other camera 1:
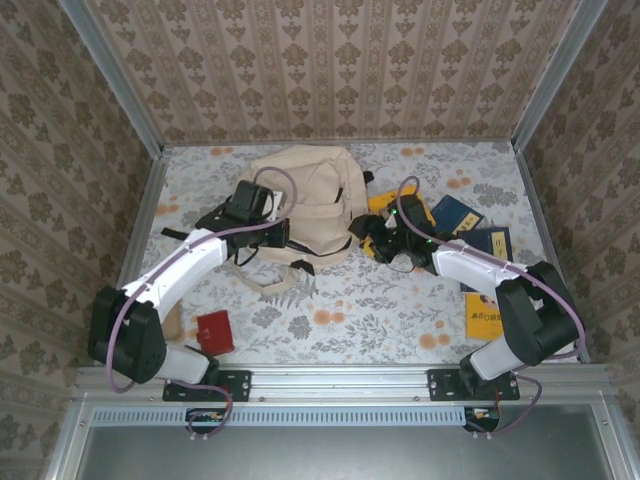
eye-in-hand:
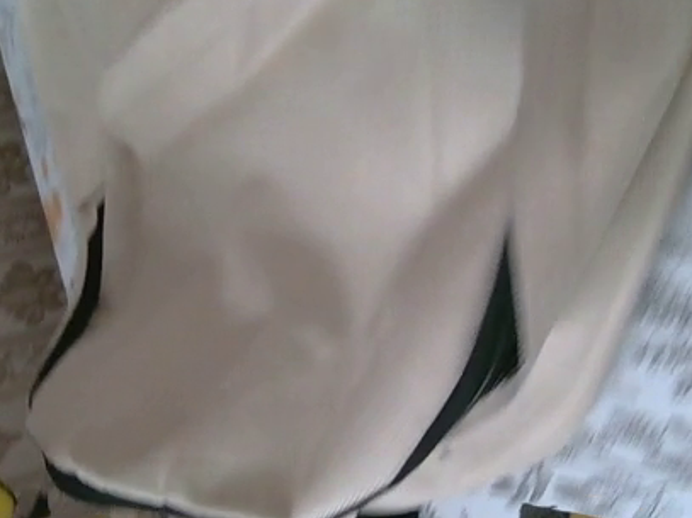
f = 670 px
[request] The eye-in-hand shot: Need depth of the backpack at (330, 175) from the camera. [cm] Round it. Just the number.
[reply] 22
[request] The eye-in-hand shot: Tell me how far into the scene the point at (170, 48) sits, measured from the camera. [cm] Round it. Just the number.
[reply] 27
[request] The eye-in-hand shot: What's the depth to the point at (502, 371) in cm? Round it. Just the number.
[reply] 14
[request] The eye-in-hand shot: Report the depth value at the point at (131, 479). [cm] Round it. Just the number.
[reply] 20
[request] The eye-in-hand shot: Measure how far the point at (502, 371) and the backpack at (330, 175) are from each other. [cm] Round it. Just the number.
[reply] 10
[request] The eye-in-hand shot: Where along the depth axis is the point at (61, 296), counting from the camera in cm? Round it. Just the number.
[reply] 70
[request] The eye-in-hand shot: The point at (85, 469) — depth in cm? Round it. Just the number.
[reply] 21
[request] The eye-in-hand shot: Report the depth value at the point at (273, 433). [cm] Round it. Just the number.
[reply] 19
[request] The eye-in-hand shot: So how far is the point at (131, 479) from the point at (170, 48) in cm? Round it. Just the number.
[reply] 17
